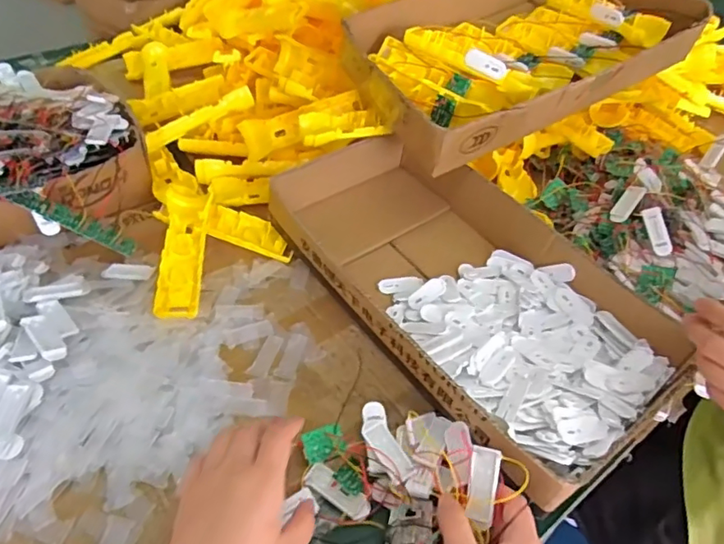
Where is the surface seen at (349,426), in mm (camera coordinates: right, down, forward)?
(-11, 138, 479)

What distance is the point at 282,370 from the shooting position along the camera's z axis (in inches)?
20.40

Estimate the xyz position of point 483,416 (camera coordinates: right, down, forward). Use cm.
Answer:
(9.6, 11.3, 42.3)

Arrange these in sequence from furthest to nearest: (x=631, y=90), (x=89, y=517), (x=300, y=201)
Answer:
(x=631, y=90), (x=300, y=201), (x=89, y=517)

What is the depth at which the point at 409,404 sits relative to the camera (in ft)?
1.65

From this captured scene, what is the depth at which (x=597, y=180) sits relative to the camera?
0.72 meters

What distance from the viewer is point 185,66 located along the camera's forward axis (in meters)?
0.90

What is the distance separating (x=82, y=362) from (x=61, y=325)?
0.05 meters

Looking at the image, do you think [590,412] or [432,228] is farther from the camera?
[432,228]

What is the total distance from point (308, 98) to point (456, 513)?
52.7 cm

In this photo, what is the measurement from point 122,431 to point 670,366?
496mm

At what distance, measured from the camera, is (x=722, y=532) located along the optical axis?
1.924 ft

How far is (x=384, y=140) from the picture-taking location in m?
0.67

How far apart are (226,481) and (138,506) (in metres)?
0.13

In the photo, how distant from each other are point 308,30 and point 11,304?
0.52 metres

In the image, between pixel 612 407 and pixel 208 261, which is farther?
pixel 208 261

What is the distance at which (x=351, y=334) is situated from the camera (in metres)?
0.56

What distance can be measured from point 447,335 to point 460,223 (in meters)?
0.20

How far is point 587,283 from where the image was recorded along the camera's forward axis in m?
0.56

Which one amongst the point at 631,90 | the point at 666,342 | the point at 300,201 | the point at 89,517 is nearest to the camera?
the point at 89,517

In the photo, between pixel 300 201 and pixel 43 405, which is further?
pixel 300 201

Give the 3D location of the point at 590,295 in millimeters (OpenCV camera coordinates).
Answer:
(240, 25, 563)

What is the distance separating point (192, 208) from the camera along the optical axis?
0.61 metres
